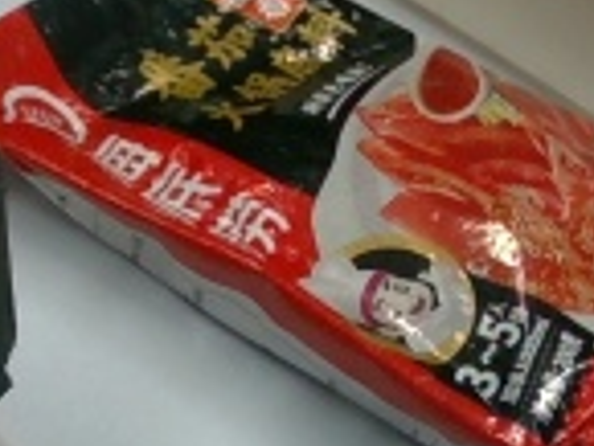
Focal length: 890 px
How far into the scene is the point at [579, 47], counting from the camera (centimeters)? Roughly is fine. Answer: 32 cm.
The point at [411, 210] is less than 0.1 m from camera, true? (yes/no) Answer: No.
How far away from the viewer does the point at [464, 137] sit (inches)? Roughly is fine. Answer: 10 in.
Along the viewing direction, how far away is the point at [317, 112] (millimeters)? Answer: 261 mm.
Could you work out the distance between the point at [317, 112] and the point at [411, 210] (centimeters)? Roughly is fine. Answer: 5 cm.
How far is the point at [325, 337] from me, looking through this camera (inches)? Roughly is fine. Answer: 8 in.
